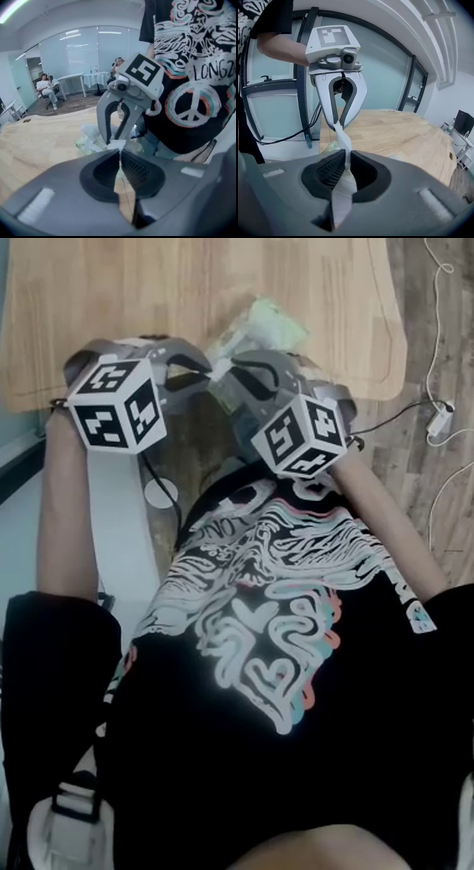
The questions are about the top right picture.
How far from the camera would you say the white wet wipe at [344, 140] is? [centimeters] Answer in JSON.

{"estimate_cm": 10.7}

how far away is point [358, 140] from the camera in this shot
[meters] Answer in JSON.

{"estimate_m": 0.262}

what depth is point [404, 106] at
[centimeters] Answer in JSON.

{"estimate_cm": 153.0}

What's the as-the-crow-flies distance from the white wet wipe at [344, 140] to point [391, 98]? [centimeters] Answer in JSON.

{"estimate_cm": 140.7}

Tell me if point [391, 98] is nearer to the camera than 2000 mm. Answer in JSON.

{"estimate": true}

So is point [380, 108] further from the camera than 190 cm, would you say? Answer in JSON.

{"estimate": false}

